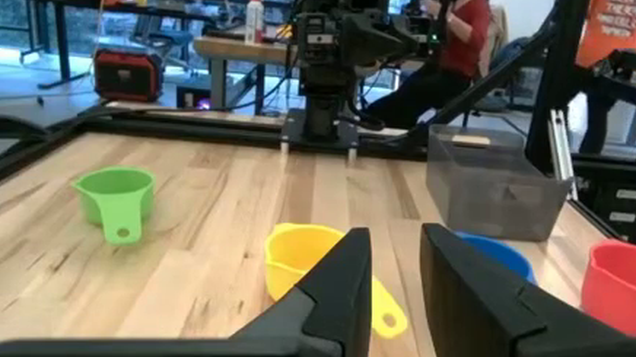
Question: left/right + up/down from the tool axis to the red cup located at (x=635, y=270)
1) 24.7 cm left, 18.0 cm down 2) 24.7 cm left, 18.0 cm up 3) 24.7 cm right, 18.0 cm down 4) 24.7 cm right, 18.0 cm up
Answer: 3) 24.7 cm right, 18.0 cm down

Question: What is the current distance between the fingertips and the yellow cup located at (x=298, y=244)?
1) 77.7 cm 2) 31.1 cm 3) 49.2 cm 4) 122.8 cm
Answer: 2) 31.1 cm

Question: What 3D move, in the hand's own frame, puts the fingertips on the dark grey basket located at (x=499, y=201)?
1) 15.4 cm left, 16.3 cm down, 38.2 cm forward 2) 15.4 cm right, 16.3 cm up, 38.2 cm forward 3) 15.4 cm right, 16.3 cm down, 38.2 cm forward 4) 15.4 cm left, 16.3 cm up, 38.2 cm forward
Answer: 3) 15.4 cm right, 16.3 cm down, 38.2 cm forward

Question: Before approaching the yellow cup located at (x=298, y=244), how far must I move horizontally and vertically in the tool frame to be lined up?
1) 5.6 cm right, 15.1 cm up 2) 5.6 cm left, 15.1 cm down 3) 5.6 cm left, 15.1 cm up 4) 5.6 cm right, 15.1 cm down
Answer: 2) 5.6 cm left, 15.1 cm down

